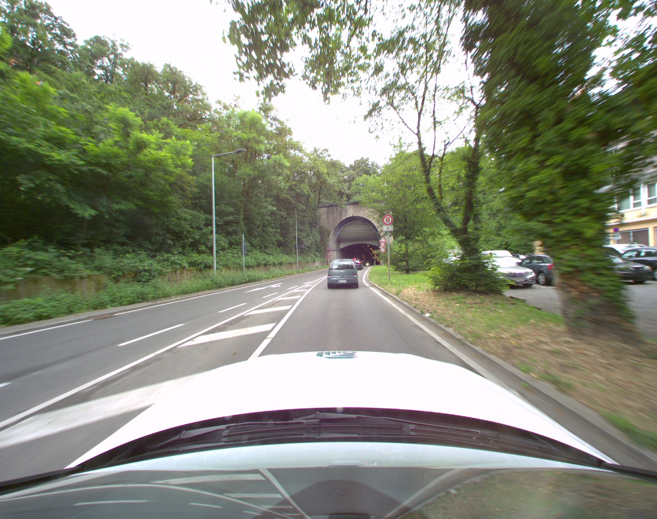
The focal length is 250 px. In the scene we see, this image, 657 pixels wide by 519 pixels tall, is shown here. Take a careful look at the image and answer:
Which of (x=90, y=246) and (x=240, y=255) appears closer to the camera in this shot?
(x=90, y=246)

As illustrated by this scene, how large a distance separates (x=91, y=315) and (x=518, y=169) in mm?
11287

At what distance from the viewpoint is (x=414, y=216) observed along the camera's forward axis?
18469 millimetres

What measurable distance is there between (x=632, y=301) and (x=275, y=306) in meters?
10.8

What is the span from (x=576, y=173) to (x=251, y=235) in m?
25.2

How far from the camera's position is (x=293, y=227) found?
33747 millimetres

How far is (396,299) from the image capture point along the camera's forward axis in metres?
8.84

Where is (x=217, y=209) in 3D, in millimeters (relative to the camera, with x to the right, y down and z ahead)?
(-8914, -3653, 18964)

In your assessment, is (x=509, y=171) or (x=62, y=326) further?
(x=62, y=326)

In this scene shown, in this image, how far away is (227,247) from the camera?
65.9 feet

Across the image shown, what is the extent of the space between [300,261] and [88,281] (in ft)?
85.2

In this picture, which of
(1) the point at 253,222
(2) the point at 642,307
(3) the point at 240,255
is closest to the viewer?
(2) the point at 642,307

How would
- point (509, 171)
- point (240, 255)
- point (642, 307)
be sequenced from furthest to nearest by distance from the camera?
1. point (240, 255)
2. point (642, 307)
3. point (509, 171)

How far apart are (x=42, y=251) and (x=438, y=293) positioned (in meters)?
15.1

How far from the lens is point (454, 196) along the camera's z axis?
819 centimetres

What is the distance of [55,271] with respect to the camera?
327 inches

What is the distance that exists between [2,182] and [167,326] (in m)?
8.44

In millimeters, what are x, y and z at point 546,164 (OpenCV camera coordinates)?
(2780, -1203, 3210)

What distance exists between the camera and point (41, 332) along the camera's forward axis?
19.8 feet

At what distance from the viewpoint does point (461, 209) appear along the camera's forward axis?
25.6ft

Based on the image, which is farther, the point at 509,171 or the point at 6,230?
the point at 6,230

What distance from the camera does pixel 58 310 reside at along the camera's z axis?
7353 millimetres

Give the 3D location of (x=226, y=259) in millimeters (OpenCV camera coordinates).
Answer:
(-7598, 79, 17486)
